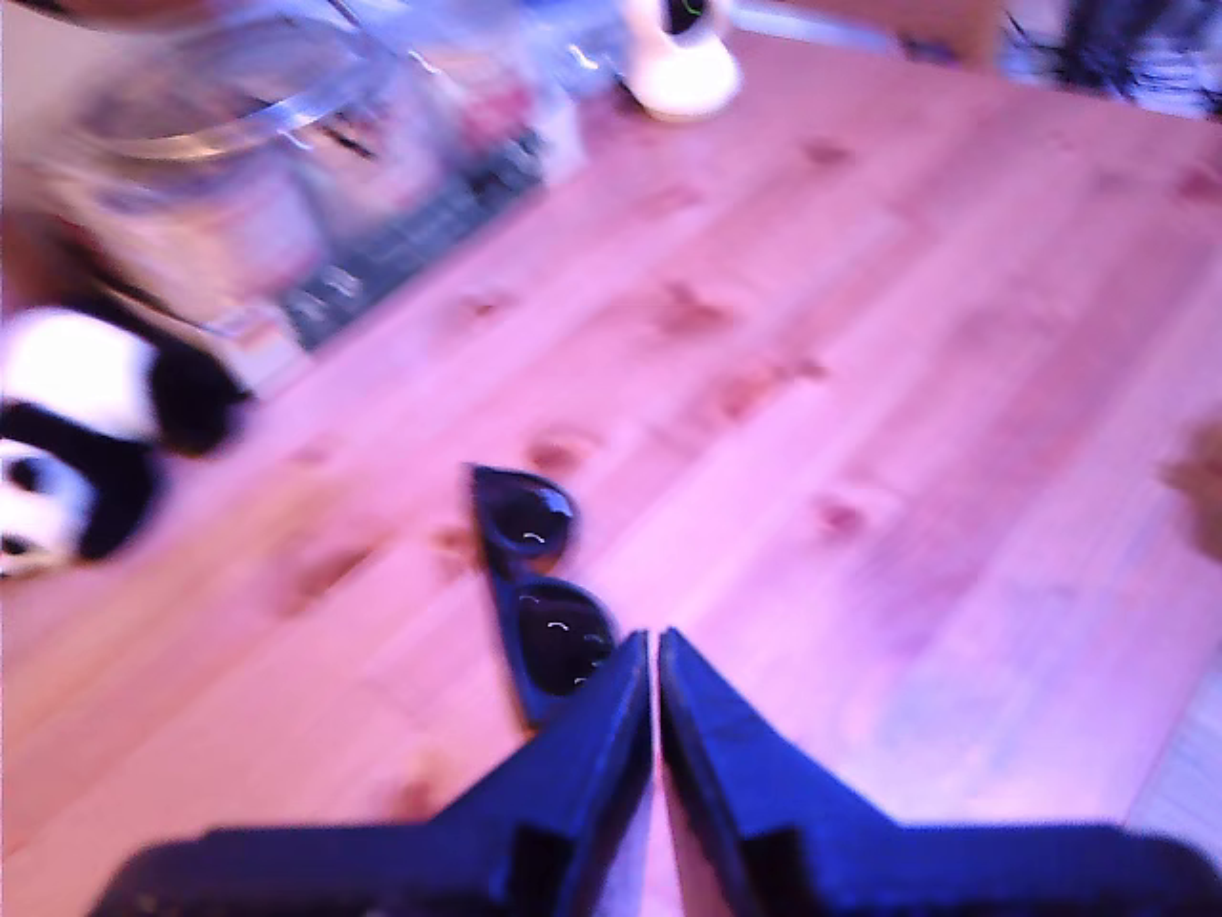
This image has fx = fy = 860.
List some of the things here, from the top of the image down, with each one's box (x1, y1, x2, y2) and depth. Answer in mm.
white penguin toy: [624, 0, 741, 120]; 662 mm
panda plush toy: [0, 304, 246, 577]; 463 mm
black sunglasses: [472, 466, 617, 726]; 365 mm

